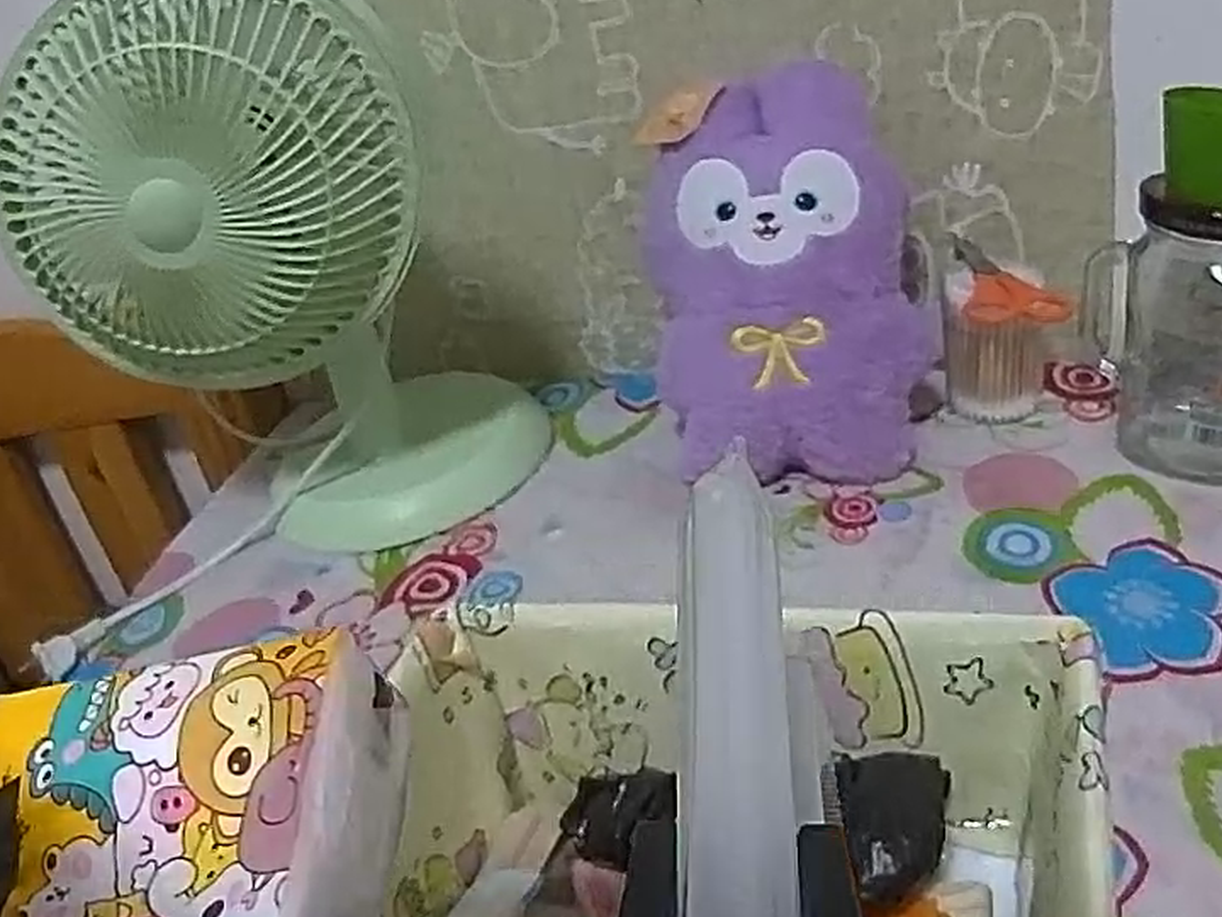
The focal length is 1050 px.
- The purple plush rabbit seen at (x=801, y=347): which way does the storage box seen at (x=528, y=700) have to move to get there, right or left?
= right
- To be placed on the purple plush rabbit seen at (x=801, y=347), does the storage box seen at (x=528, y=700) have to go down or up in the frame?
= up
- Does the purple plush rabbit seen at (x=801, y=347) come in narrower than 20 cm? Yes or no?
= Yes
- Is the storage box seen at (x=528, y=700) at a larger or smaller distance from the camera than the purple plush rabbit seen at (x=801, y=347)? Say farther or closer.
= closer
